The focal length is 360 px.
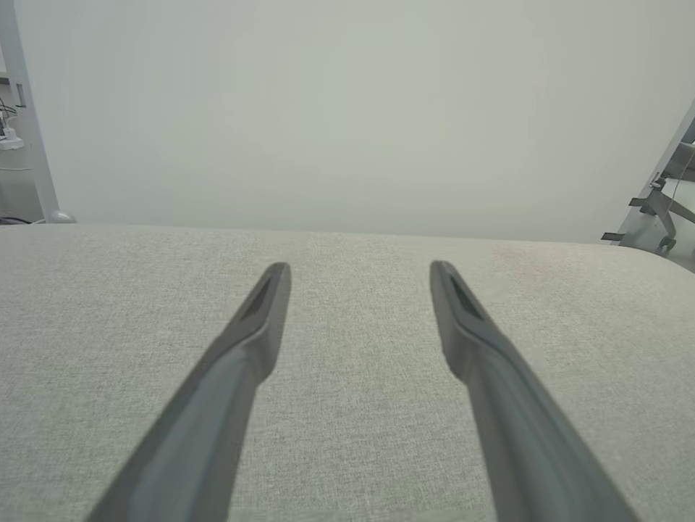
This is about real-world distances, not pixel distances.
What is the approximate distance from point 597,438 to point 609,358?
100 mm

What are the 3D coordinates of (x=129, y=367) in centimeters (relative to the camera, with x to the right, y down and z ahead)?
(-14.5, 7.1, 23.4)

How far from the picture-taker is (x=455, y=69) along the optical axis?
0.570 metres

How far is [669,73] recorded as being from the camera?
0.626m

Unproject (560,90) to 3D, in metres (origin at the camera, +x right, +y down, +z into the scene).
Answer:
(0.383, -0.307, 0.616)

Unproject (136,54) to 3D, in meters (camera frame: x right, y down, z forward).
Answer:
(-0.307, -0.300, 0.491)

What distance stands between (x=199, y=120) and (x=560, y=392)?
0.591m

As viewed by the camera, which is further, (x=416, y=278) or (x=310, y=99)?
(x=310, y=99)

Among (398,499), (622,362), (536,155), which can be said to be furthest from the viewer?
(536,155)

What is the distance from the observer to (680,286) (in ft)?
1.588

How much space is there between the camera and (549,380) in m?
0.282

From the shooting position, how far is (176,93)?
20.77 inches

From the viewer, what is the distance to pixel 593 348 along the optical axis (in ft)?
1.059

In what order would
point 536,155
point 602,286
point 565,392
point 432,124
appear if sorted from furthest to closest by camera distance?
point 536,155 > point 432,124 > point 602,286 > point 565,392

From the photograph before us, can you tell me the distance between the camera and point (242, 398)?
7.1cm

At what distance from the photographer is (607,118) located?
660 millimetres

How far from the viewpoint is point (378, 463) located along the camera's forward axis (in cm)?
20.9

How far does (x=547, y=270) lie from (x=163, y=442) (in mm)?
482

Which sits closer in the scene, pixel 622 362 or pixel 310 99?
pixel 622 362

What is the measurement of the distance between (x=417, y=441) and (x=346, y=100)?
0.517 metres

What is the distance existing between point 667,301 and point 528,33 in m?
0.451

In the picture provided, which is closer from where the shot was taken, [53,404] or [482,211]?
[53,404]

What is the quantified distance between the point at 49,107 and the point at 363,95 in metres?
0.488
